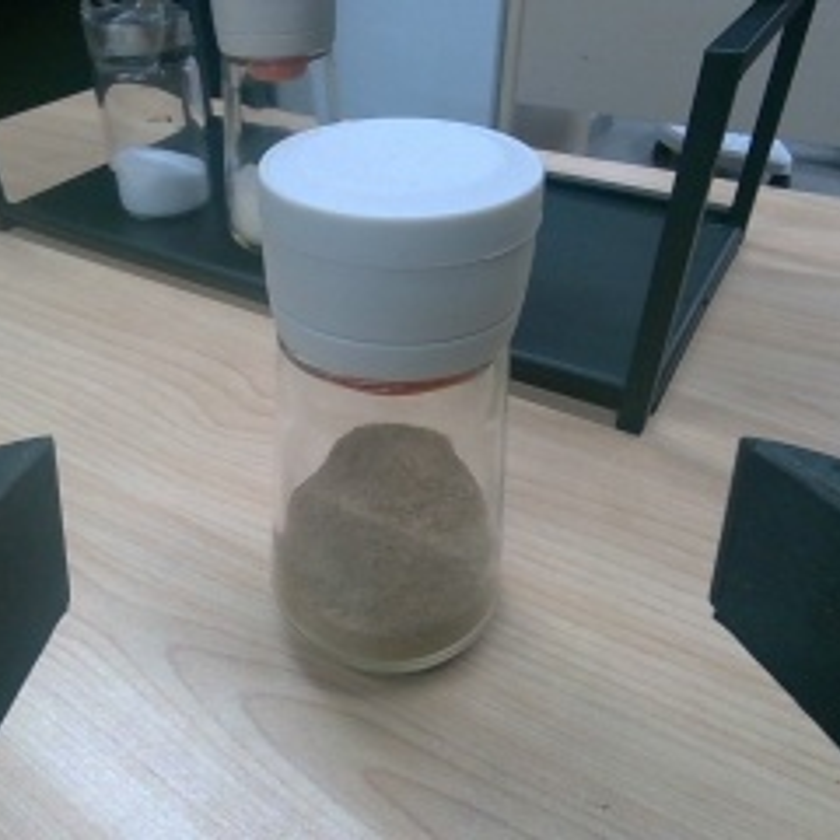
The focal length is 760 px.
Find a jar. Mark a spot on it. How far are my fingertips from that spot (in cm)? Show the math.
Where the fingertips would meet: at (381, 465), depth: about 11.2 cm
Jar: at (400, 201), depth: about 16.3 cm
Forward = object depth - fingertip depth = 16.3 - 11.2 = 5.1 cm
Right of the fingertips: about 0.8 cm
Down from the fingertips: about -5.4 cm
Straight-line distance = sqrt(forward^2 + right^2 + down^2) = sqrt(5.1^2 + 0.8^2 + (-5.4)^2) = 7.5 cm
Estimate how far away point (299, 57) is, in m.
0.37
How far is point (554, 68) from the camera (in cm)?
165.7
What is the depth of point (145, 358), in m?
0.38
